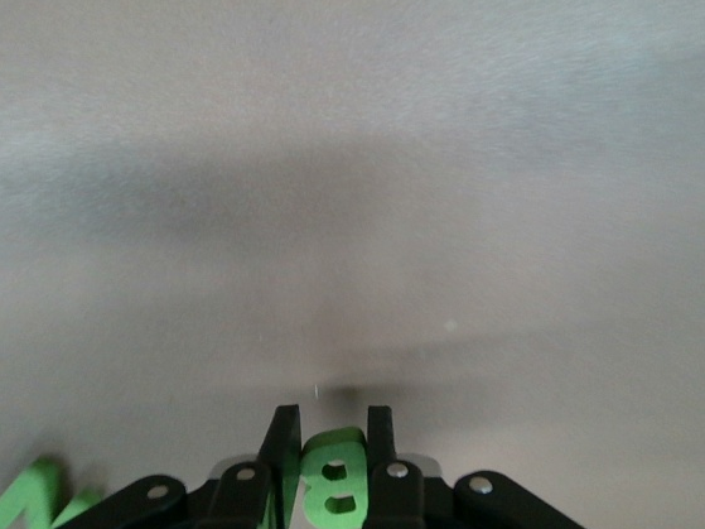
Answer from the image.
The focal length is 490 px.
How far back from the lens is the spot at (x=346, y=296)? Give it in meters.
0.164 meters

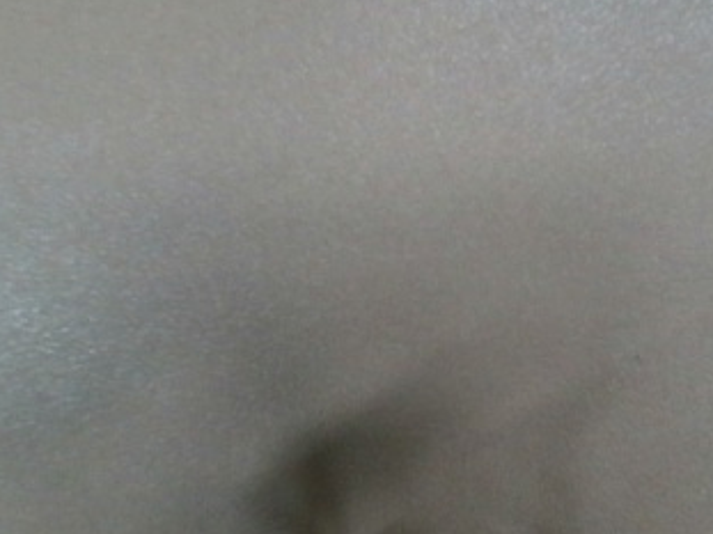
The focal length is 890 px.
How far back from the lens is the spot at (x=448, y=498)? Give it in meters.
0.151 meters

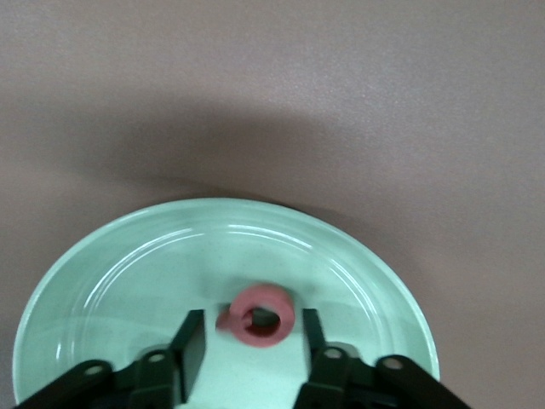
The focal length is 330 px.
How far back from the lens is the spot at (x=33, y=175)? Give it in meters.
0.155 meters

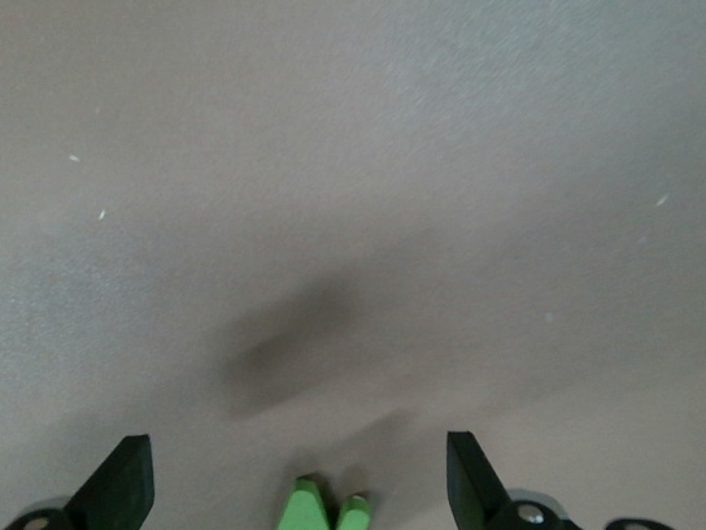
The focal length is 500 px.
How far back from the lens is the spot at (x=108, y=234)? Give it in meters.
0.166 meters

